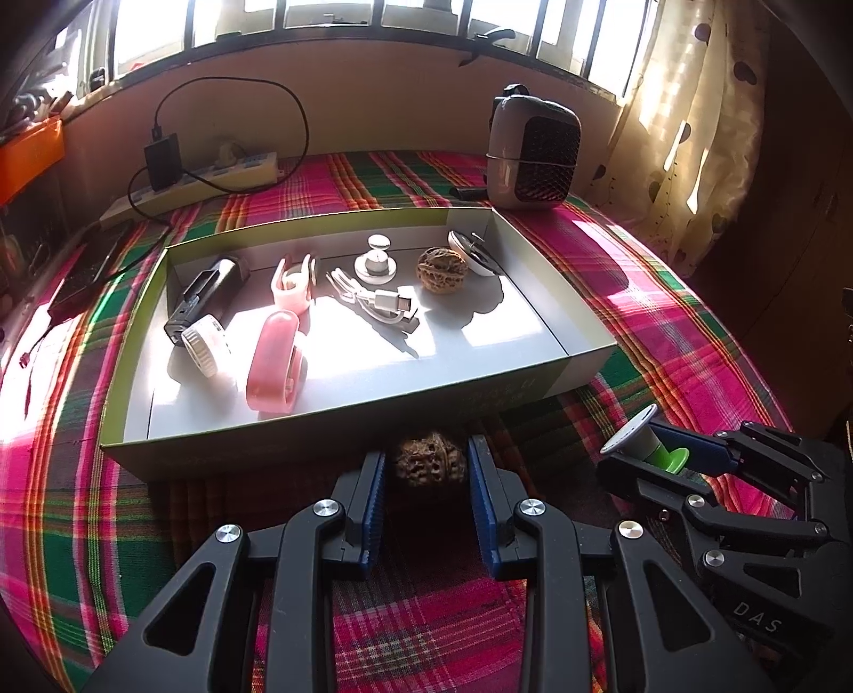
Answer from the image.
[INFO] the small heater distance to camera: 11 inches
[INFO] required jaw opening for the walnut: 1 inch
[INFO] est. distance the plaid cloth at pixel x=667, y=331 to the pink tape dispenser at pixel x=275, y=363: 12 inches
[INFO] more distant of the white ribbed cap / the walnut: the white ribbed cap
